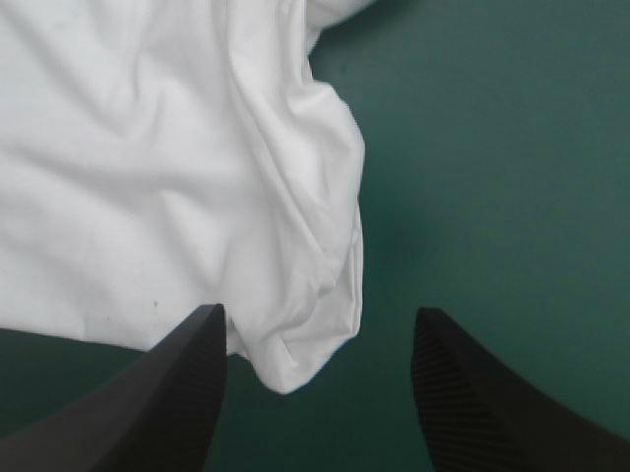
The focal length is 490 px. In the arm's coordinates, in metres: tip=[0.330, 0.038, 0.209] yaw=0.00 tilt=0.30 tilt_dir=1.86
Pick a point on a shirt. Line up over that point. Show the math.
Shirt: pixel (295, 363)
Where the gripper would land: (336, 262)
Error right in the image ≈ -0.020 m
Error up in the image ≈ -0.054 m
Image right, in the arm's axes = (cos(yaw), sin(yaw)) = (cos(0.00), sin(0.00)) = (1.000, 0.000)
Image up, in the arm's axes = (-sin(yaw), cos(yaw)) = (0.000, 1.000)
Move = error right × image right + error up × image up = -0.020 × (1.000, 0.000) + (-0.054) × (0.000, 1.000) = (-0.020, -0.054) m
Goal = tip + move = (0.330, 0.038) + (-0.020, -0.054) = (0.310, -0.016) m
Length of the move = √((-0.020)² + (-0.054)²) = 0.058 m
Lined up before the move (within 0.02 m)? 0.058 ≥ 0.02, so no
